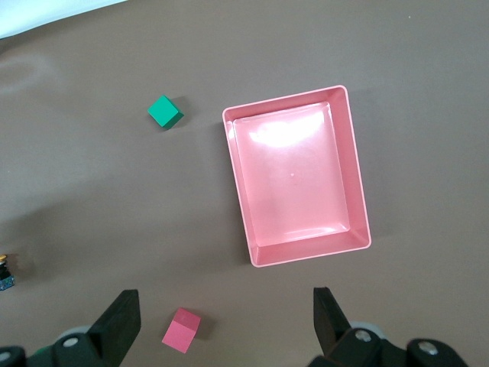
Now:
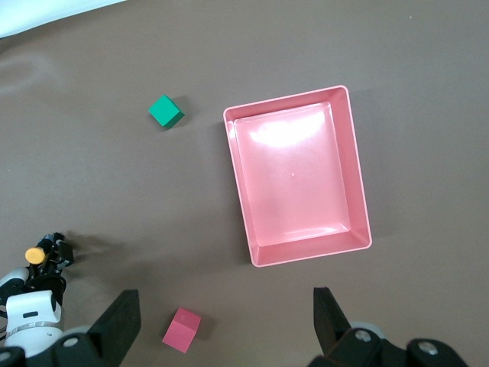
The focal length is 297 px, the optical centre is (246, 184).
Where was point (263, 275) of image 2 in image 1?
[262, 275]
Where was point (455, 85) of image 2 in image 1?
[454, 84]
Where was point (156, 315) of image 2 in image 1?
[156, 315]
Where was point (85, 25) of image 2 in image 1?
[84, 26]
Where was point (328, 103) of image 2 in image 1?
[328, 103]
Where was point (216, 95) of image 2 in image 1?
[215, 96]
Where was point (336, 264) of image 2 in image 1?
[336, 264]
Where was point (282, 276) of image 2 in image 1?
[281, 276]
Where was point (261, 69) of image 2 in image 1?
[260, 69]
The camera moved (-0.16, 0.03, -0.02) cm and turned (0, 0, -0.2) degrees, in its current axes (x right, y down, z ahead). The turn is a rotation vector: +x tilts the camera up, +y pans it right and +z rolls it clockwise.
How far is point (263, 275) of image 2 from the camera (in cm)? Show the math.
In image 1: (262, 275)
Lens distortion: small
With the camera's turn undone = (262, 275) rotated by (0, 0, 0.2) degrees = (262, 275)
Parallax in x = 262 - 263 = -1 px, too small to triangulate
Depth by eye ≈ 69.8 cm
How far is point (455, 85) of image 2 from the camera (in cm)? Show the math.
In image 1: (454, 84)
Lens distortion: small
With the camera's turn undone = (454, 84) rotated by (0, 0, 0.2) degrees = (454, 85)
Parallax in x = 454 - 455 = -1 px, too small to triangulate
Depth by eye ≈ 63.6 cm
